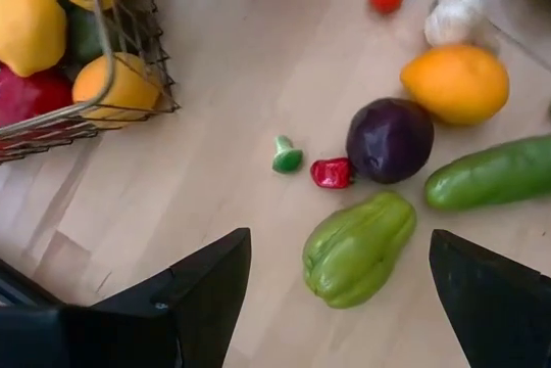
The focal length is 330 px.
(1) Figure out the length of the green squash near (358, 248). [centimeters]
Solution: I'd say 9.8cm.
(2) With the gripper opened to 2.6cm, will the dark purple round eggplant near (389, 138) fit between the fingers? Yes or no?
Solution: no
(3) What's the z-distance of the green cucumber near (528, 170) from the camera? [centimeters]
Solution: Maybe 23.8cm.
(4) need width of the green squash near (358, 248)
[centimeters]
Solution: Somewhere near 6.4cm.
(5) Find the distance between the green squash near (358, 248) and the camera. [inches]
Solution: Depth: 9.3in.
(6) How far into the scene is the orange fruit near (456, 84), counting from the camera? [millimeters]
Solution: About 235mm.
